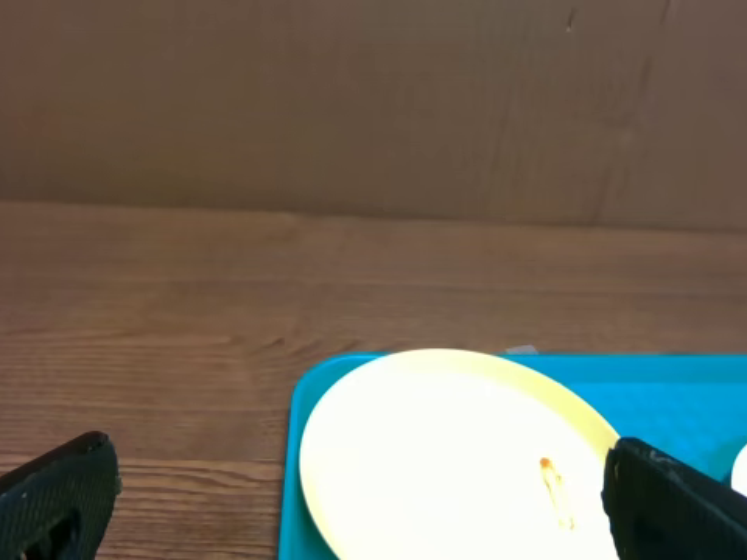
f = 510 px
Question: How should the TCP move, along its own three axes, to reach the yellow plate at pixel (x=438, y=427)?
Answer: You'd move 48 mm to the right, 153 mm down and 178 mm forward.

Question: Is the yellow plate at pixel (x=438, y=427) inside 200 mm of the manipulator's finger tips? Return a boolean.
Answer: false

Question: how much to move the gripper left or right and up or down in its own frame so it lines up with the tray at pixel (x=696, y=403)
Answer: To center the tray at pixel (x=696, y=403) on the tool axis, the gripper moves 237 mm to the right and 162 mm down.

